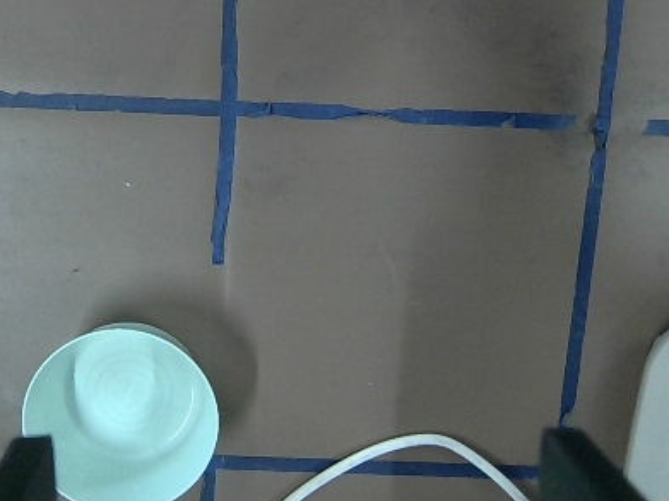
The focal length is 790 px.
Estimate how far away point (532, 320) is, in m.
0.52
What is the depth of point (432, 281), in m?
0.51
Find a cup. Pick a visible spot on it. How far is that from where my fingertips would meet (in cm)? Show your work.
Where the fingertips would meet: pixel (294, 455), depth ~ 16.0 cm
Cup: pixel (122, 399), depth ~ 52.0 cm
Ahead = object depth - fingertip depth = 52.0 - 16.0 = 36.0 cm
Right of the fingertips ~ -8.9 cm
Down from the fingertips ~ 9.9 cm
Straight-line distance = sqrt(ahead**2 + right**2 + down**2) = sqrt(36.0**2 + (-8.9)**2 + 9.9**2) = 38.4 cm
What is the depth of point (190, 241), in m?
0.51
